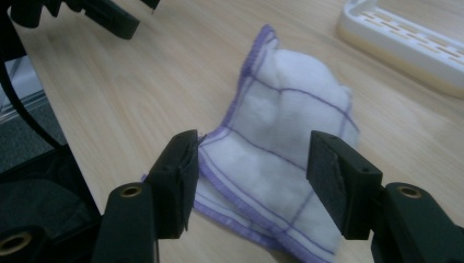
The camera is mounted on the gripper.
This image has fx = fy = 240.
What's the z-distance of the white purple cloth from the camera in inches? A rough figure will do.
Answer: Approx. 6 inches
